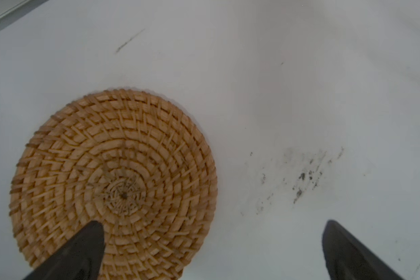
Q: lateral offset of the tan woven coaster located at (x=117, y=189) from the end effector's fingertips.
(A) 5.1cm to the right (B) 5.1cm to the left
(B) 5.1cm to the left
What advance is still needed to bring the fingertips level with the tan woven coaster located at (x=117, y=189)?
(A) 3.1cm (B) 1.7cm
(A) 3.1cm
